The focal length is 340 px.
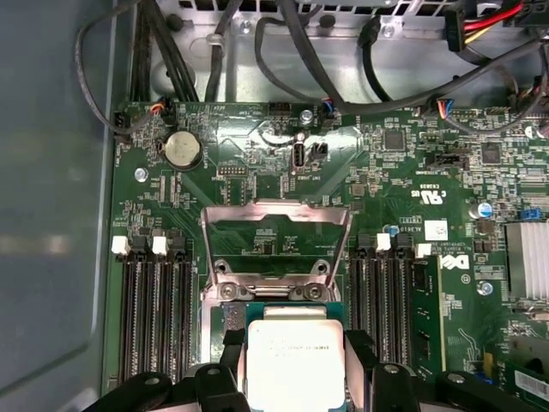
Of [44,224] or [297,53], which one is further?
[297,53]

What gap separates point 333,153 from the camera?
0.649ft

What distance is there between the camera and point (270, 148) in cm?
19.7

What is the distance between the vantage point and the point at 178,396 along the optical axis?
97 mm

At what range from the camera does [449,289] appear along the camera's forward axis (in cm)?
19.0

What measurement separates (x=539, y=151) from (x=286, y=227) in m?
0.158

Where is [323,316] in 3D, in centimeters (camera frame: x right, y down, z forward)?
(2.1, 4.5, 14.5)

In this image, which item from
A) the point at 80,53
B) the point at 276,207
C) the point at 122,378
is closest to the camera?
the point at 276,207

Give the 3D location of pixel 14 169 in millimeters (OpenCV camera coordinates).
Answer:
(-93, -15, 120)

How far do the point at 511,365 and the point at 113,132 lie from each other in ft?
0.785

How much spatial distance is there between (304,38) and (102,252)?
5.83 inches

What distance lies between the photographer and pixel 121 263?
18.4 cm

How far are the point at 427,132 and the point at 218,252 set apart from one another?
14.1cm

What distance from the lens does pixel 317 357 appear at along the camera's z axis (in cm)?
14.0

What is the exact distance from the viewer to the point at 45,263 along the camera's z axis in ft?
0.452

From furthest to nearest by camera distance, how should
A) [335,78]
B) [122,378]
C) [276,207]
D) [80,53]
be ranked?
1. [335,78]
2. [122,378]
3. [80,53]
4. [276,207]

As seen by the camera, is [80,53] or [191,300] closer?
[80,53]

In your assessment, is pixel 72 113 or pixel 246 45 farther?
pixel 246 45

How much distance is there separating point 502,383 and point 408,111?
6.02 inches

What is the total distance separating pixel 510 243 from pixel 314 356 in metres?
0.134

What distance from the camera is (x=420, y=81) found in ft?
0.717

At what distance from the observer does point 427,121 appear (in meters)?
0.202

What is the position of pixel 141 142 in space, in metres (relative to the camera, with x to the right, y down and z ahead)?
(-0.076, -0.039, 0.195)
